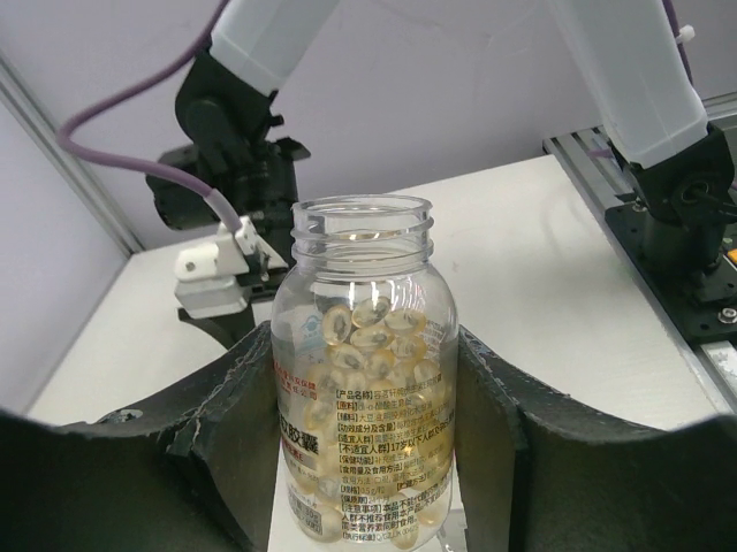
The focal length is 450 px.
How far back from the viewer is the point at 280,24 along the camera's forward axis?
11.47 inches

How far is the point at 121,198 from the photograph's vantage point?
2.472 feet

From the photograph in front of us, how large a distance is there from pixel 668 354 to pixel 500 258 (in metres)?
0.19

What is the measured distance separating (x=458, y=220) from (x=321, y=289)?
50.4cm

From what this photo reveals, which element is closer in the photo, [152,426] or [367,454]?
[152,426]

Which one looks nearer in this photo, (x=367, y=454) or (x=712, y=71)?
(x=367, y=454)

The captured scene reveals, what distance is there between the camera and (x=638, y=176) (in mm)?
357

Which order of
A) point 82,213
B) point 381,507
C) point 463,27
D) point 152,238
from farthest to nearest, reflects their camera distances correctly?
point 152,238
point 82,213
point 463,27
point 381,507

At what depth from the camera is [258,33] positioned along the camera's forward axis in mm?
294

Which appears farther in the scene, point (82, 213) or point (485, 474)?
point (82, 213)

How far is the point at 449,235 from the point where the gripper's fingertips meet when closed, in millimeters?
439

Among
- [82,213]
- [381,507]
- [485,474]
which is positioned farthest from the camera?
[82,213]

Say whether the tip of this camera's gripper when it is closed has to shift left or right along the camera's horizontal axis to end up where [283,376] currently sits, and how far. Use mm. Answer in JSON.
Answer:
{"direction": "left", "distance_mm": 22}

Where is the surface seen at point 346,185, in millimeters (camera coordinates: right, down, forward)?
(-37, -154, 732)

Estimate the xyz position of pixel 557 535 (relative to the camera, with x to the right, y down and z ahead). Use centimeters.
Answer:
(2.6, 3.5, 6.2)

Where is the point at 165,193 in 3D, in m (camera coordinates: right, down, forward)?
(-0.174, -0.074, 0.383)

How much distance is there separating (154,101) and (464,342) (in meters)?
0.69

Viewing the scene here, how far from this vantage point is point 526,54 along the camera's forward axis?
607mm

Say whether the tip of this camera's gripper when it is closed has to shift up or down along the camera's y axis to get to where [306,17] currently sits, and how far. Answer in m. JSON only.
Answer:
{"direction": "up", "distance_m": 0.190}

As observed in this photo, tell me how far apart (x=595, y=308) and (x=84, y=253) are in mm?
736

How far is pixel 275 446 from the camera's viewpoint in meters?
0.12

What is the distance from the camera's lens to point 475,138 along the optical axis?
26.85 inches

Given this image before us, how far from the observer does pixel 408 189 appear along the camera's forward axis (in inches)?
26.97

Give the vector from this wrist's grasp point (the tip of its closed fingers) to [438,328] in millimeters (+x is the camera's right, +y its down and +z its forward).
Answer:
(17, -6, -39)

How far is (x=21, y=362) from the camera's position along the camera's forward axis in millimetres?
584

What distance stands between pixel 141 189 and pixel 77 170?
0.307ft

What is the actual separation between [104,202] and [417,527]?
0.80 meters
